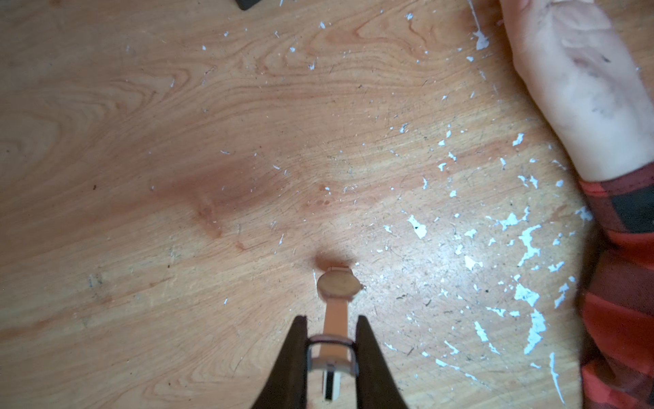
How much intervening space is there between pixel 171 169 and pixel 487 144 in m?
0.243

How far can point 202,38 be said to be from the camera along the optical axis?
0.164 m

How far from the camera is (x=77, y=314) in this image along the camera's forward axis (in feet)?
0.597

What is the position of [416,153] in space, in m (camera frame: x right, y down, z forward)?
(0.067, -0.032, 0.178)

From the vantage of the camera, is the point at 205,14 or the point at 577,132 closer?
the point at 577,132

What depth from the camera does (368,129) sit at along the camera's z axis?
0.175 metres

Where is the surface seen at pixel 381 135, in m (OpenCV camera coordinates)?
(0.039, -0.045, 0.176)

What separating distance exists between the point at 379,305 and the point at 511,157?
0.154 metres

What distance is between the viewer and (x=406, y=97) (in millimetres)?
173

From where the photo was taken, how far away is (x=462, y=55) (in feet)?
0.564

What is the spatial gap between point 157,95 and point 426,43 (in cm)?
20.1

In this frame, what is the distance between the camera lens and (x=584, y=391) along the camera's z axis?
0.668ft

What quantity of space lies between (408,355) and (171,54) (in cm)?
29.0

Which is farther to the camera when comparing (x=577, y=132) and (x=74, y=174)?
(x=74, y=174)

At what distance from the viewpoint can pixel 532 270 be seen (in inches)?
7.55

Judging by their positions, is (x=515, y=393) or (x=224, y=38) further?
(x=515, y=393)

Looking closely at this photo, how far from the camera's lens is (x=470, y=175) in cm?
18.2

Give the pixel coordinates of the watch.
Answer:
(336,285)
